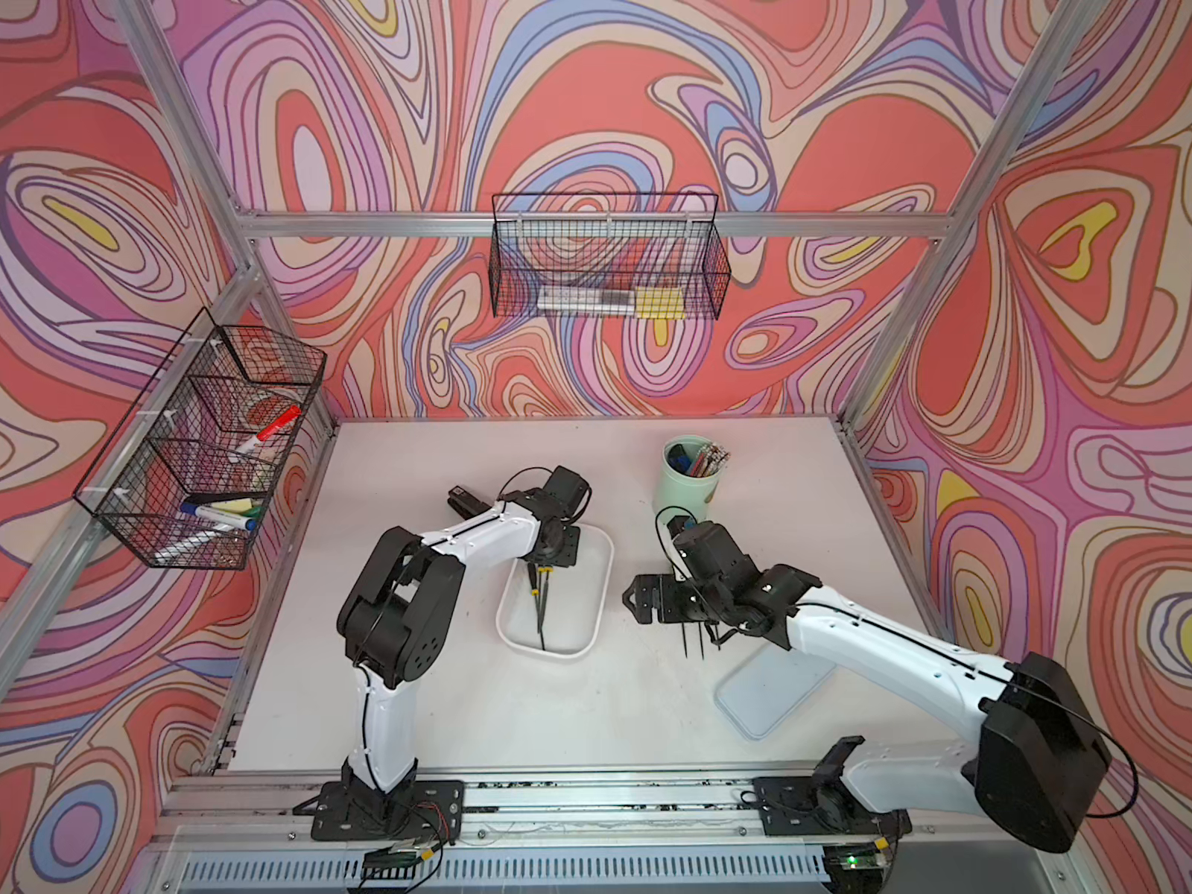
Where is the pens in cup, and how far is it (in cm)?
(711, 456), 91.8 cm
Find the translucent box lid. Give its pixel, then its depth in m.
(758, 696), 0.828 m
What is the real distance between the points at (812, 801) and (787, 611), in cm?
36.4
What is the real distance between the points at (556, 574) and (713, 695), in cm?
32.3
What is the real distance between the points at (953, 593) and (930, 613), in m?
0.06
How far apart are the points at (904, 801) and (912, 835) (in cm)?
23.2
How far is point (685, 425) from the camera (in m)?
1.22
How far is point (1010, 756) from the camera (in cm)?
40.7
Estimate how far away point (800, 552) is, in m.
1.02
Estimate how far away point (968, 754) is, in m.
0.50
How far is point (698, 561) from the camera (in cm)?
65.9
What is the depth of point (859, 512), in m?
1.07
